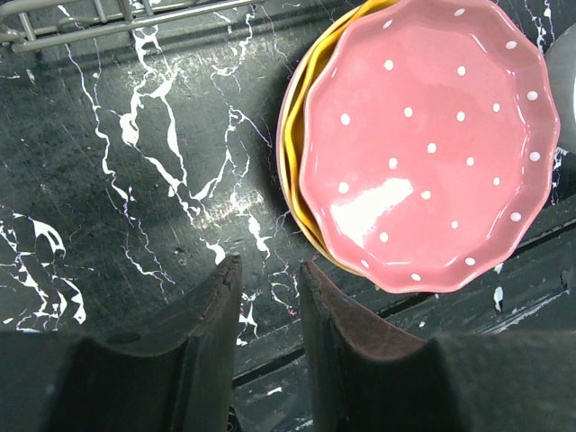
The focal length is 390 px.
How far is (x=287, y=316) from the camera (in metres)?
0.321

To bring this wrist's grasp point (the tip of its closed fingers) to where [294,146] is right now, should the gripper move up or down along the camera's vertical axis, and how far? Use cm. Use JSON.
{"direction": "up", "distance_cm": 6.2}

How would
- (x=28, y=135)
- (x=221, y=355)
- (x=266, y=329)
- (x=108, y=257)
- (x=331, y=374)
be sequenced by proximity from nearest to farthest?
(x=331, y=374), (x=221, y=355), (x=28, y=135), (x=108, y=257), (x=266, y=329)

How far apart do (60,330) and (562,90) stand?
40.1 centimetres

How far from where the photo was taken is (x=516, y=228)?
290mm

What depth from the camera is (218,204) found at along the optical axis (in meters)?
0.283

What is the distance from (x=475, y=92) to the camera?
0.276 metres

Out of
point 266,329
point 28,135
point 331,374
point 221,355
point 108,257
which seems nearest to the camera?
point 331,374

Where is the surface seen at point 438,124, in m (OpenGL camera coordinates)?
(0.104, 0.063, -0.271)

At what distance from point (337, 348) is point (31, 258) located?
257 millimetres

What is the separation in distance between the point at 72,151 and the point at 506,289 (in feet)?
1.332

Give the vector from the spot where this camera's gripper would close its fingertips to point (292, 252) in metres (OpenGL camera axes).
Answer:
(0.011, -0.010, -0.161)

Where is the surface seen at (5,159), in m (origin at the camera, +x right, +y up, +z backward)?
(-0.176, 0.035, -0.235)

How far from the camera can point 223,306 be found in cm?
9.8

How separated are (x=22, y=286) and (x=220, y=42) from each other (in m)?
0.211

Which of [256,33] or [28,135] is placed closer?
[28,135]

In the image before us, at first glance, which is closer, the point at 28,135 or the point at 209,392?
the point at 209,392

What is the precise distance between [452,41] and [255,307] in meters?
0.238

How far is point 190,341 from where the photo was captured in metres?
0.071

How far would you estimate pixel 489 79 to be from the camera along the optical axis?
277mm

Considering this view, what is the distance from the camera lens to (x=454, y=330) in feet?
1.259

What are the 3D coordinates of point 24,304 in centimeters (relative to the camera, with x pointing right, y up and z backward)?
(-17.9, -6.0, -25.4)

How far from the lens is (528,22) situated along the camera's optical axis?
13.33 inches

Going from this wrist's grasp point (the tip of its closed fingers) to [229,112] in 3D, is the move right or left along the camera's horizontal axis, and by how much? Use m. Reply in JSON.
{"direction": "left", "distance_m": 0.033}

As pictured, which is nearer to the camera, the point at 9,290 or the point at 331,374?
the point at 331,374

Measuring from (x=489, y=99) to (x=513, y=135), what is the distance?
3.5 cm

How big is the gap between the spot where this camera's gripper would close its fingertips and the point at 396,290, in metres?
0.143
